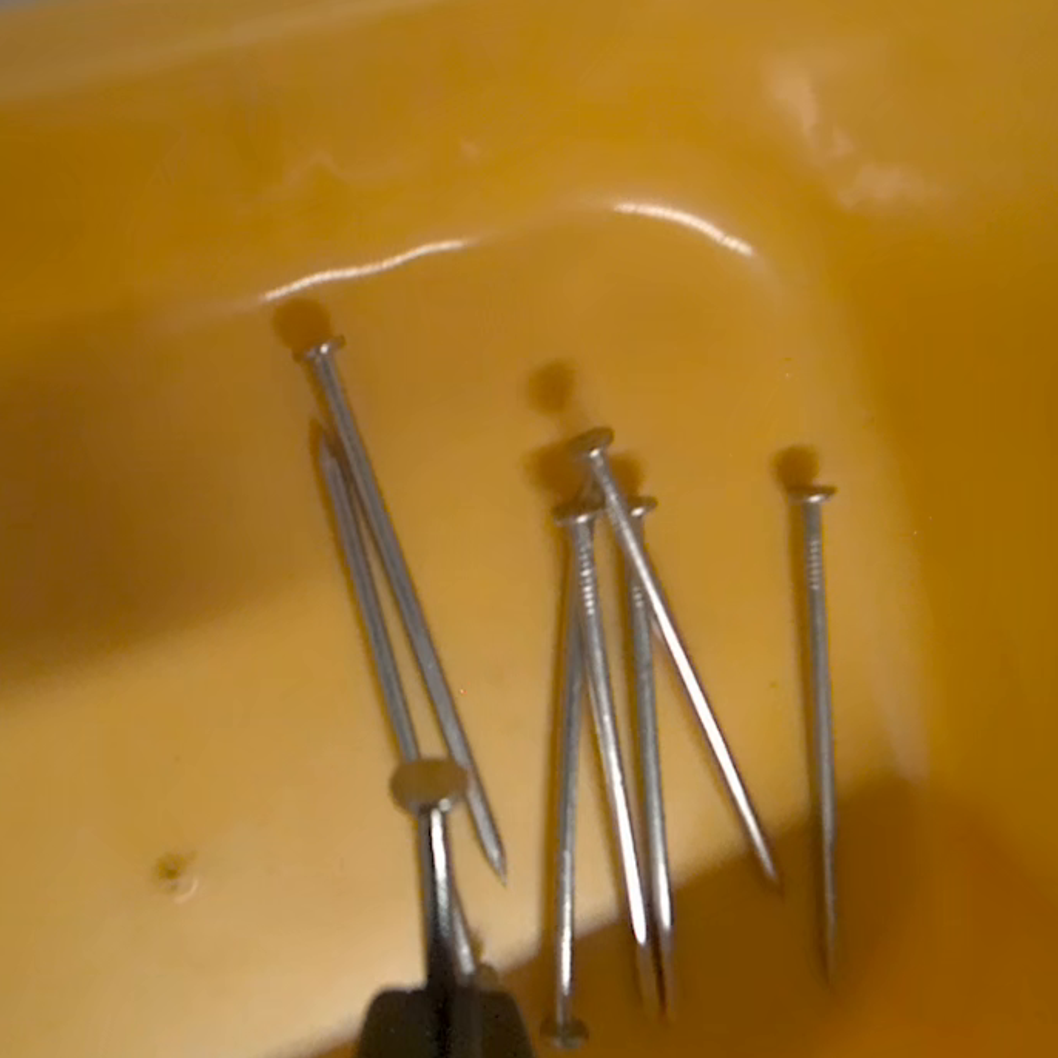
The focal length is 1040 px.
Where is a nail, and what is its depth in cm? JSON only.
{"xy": [320, 357], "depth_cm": 13.4}
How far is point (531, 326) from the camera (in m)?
0.14
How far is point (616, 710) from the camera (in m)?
0.15
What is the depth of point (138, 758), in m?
0.14
